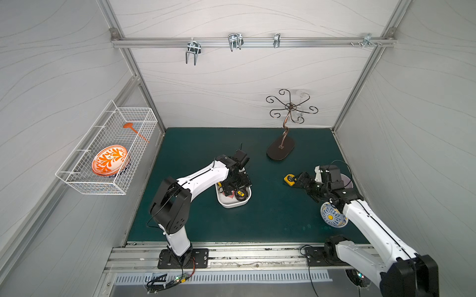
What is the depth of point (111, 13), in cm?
73.7
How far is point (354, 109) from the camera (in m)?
1.096
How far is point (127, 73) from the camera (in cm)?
88.5
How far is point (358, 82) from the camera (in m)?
0.994
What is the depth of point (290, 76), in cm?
97.5
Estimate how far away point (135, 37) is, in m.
0.816
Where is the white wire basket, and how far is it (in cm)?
(104, 160), 63.9 cm
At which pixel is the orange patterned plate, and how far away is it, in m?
(110, 159), 0.651 m
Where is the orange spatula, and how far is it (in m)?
(127, 125), 0.796 m
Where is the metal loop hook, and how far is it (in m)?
(235, 39), 0.782 m
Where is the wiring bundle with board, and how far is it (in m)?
(151, 288), 0.686 m
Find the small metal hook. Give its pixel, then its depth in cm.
(277, 40), 80.0 cm
